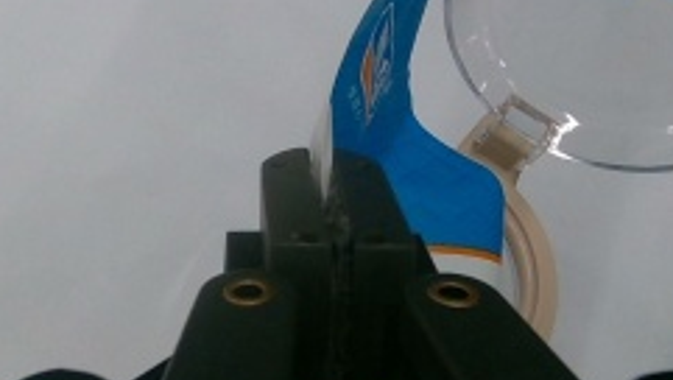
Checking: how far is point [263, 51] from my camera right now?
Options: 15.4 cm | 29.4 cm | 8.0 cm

29.4 cm

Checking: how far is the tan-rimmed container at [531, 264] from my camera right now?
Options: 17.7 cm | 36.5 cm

17.7 cm

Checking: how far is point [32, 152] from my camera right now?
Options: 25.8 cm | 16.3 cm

25.8 cm

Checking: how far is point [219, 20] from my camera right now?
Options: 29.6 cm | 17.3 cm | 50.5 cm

29.6 cm

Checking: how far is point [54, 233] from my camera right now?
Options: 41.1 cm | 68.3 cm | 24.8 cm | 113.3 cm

24.8 cm

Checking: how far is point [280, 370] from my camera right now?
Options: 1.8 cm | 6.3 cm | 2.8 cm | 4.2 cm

6.3 cm

